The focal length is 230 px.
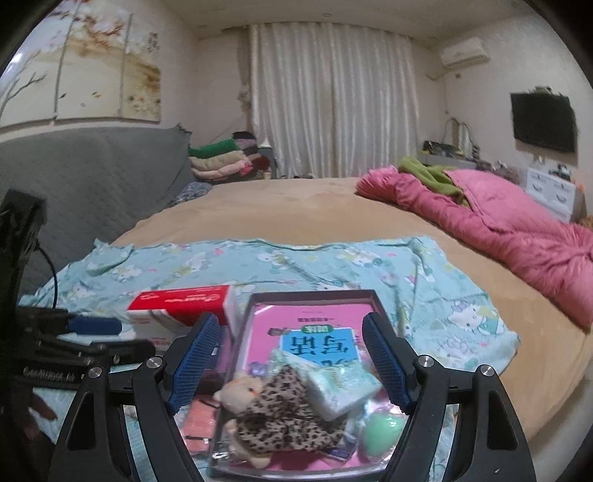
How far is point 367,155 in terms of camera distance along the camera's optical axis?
2.778 meters

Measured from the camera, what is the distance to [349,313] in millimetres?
374

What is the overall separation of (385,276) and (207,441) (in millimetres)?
454

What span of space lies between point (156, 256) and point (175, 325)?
437 mm

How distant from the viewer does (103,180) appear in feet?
2.497

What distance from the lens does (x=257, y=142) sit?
2630 mm

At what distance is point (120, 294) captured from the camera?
1.415 ft

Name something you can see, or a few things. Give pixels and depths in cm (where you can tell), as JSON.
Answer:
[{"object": "shallow grey tray", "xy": [315, 296], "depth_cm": 39.6}, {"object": "grey headboard", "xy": [93, 178]}, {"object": "tissue pack", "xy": [341, 390], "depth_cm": 18.2}, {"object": "green sponge", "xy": [382, 430], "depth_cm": 15.3}, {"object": "tan bed", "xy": [278, 208], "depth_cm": 102.2}, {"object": "leopard-print cloth", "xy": [286, 412], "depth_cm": 16.7}]

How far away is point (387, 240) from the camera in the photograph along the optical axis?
64.6 cm

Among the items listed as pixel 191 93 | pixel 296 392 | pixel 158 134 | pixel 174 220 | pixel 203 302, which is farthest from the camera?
pixel 191 93

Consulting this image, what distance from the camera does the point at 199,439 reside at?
0.526ft

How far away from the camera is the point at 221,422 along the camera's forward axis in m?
0.176

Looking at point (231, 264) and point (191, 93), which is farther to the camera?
point (191, 93)

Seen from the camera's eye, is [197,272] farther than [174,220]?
No

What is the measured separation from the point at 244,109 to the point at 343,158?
4.620 feet

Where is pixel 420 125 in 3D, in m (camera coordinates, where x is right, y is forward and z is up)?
(1.745, 2.601, 1.650)

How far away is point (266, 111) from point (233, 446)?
116.74 inches

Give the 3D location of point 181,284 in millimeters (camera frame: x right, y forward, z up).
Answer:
(-276, 492, -101)
